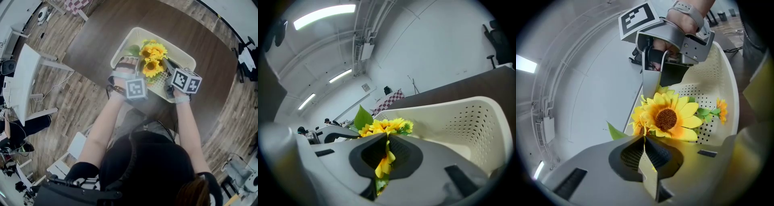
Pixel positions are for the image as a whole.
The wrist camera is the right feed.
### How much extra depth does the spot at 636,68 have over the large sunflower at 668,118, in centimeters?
187 centimetres

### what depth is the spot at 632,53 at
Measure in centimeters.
147 centimetres

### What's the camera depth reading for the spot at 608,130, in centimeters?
183 centimetres

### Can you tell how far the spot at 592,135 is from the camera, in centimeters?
156 centimetres

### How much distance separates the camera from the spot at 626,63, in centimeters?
179 centimetres

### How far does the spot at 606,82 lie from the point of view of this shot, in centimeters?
163 centimetres

